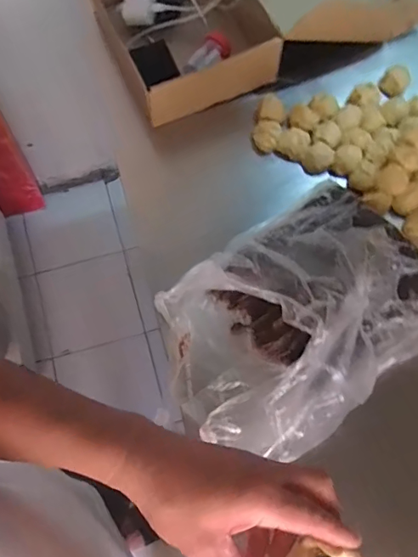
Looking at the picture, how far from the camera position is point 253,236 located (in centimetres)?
62.6

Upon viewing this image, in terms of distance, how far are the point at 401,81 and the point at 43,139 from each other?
109.4 centimetres

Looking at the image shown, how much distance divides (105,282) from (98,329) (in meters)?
0.160

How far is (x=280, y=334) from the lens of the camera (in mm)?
586

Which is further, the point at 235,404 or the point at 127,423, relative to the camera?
the point at 235,404

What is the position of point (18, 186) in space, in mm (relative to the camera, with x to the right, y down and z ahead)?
(-588, -266, 1501)

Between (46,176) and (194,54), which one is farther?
(46,176)

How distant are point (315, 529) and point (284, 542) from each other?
55mm

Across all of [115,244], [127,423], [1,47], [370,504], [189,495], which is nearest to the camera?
[189,495]

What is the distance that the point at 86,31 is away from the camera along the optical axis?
134.9cm

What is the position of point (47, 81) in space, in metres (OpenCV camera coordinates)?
(-0.455, -0.530, 1.417)

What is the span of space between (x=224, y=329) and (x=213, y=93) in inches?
13.75

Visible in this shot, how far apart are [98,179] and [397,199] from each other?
118.2cm

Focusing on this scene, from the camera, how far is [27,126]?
1471 millimetres

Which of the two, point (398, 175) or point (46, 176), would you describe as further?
point (46, 176)

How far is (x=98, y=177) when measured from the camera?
1.657 m

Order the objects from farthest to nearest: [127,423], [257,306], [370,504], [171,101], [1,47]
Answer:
[1,47] > [171,101] > [257,306] > [370,504] > [127,423]

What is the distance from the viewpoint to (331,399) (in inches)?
18.92

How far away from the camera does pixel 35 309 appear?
1.533 m

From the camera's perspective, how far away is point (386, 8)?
30.02 inches

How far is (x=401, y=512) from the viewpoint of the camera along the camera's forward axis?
516 millimetres

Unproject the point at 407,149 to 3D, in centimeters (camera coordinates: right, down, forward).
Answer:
(26.6, -16.4, 69.7)

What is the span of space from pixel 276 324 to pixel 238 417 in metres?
0.134
